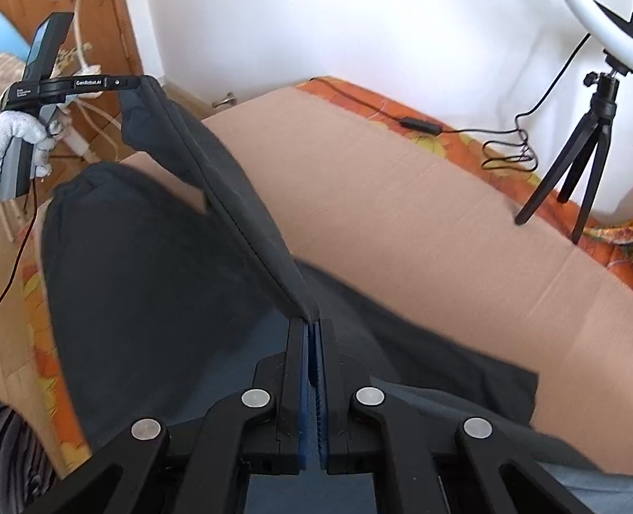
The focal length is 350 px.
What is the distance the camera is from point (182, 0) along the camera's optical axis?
0.89 metres

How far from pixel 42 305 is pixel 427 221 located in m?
0.45

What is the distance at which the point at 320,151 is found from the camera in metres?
0.46

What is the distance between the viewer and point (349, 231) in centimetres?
36.6

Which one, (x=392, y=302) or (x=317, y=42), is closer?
(x=392, y=302)

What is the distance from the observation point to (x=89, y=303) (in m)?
0.31

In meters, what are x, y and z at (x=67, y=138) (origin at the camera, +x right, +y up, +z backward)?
(-0.646, 0.300, -0.712)

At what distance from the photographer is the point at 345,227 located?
0.37 meters

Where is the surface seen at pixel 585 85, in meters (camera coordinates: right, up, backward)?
(0.276, 0.170, -0.249)

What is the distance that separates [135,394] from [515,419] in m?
0.31

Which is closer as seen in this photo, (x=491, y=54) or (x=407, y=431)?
(x=407, y=431)

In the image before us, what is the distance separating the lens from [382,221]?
0.37 meters

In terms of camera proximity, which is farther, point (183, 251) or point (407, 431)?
point (183, 251)

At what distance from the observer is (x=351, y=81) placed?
0.61m

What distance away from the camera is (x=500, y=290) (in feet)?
1.03

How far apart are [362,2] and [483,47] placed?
224 mm

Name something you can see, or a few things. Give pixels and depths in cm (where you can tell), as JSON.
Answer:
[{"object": "peach-covered bed", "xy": [416, 200], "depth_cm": 39.3}, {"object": "tripod", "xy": [603, 101]}]

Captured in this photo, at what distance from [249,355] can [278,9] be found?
2.289 ft
